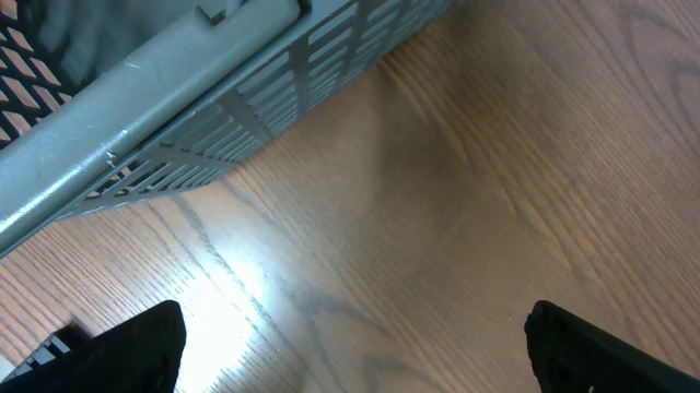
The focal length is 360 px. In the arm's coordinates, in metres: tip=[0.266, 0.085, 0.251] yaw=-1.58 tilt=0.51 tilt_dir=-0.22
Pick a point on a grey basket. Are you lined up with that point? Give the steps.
Grey basket: at (244, 97)
Going straight down, the gripper lands at: (321, 241)
Offset right in the picture ≈ -0.041 m
Offset up in the picture ≈ 0.080 m
Picture right, in the arm's axes = (cos(yaw), sin(yaw)) = (cos(-1.58), sin(-1.58)) = (-0.009, -1.000)
Picture up, in the arm's axes = (-sin(yaw), cos(yaw)) = (1.000, -0.009)
Move = offset right × picture right + offset up × picture up = -0.041 × (-0.009, -1.000) + 0.080 × (1.000, -0.009) = (0.080, 0.040) m
Goal = tip + move = (0.266, 0.085) + (0.080, 0.040) = (0.346, 0.125) m
Length of the move = √(0.080² + 0.040²) = 0.089 m
Lined up (within 0.02 m)? 0.089 ≥ 0.02, so no
